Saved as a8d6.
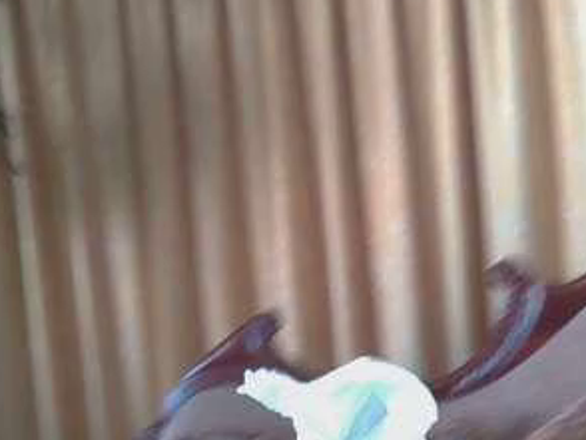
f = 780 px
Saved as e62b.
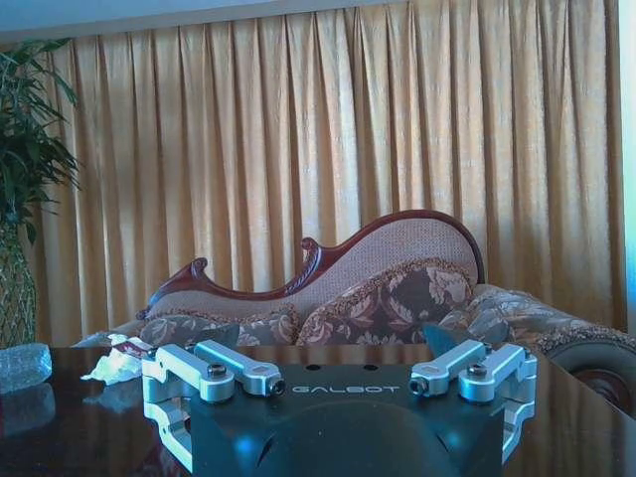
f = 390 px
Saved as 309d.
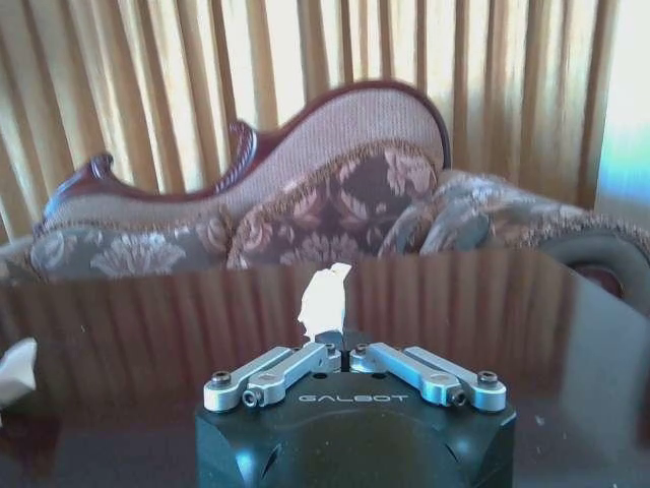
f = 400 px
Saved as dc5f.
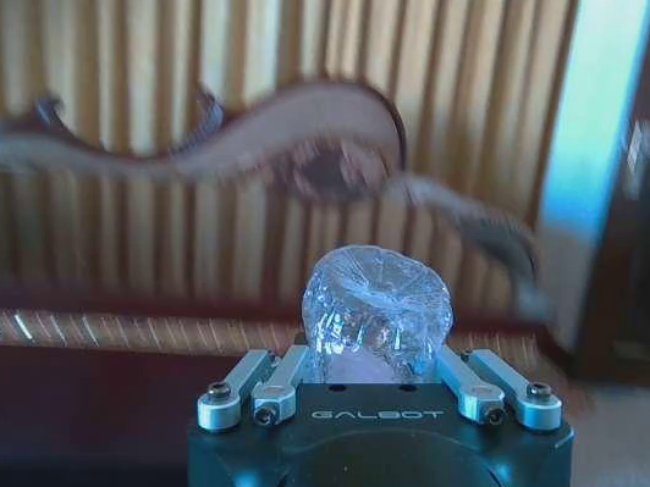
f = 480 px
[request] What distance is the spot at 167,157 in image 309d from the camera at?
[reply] 6.9 feet
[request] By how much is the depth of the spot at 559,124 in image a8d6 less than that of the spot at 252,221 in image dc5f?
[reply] 1.4 feet
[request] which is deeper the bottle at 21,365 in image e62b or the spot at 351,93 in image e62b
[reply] the spot at 351,93 in image e62b
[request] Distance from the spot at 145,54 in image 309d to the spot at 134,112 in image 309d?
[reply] 0.9 feet
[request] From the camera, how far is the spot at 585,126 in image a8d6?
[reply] 6.6 feet
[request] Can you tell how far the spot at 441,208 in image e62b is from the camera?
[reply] 7.8 feet
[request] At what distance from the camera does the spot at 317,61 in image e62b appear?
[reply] 7.8 feet
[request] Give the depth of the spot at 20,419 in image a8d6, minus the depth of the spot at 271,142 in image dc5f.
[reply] 2.9 feet
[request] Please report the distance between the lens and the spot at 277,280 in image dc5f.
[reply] 8.3 feet
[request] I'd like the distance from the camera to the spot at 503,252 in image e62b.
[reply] 7.6 feet
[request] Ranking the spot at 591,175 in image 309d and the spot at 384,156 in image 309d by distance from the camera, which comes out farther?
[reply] the spot at 591,175 in image 309d
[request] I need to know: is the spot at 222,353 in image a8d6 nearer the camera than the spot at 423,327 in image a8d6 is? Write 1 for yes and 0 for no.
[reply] 1
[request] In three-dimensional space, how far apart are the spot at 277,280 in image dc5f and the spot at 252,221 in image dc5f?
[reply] 1.1 feet
